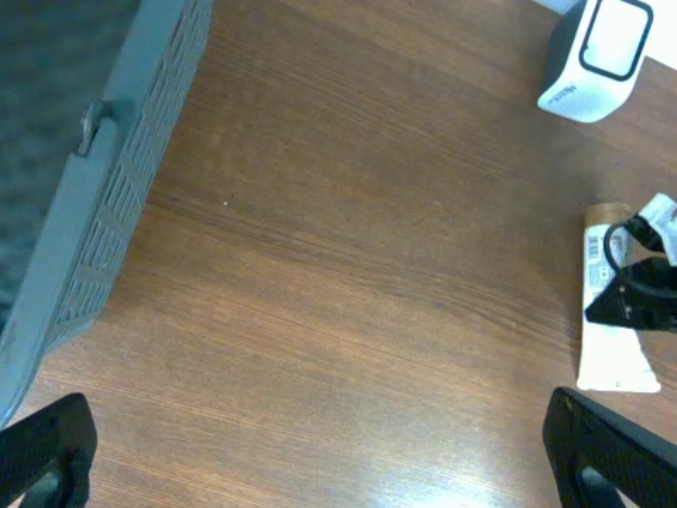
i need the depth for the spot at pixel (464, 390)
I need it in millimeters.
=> approximately 511 millimeters
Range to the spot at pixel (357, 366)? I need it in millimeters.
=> approximately 486 millimeters
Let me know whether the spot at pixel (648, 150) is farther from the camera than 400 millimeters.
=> yes
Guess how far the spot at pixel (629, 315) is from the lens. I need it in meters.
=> approximately 0.479 meters
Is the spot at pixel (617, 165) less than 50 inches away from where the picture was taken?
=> yes
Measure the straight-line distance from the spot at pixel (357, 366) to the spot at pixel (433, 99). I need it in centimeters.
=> approximately 32.4 centimeters
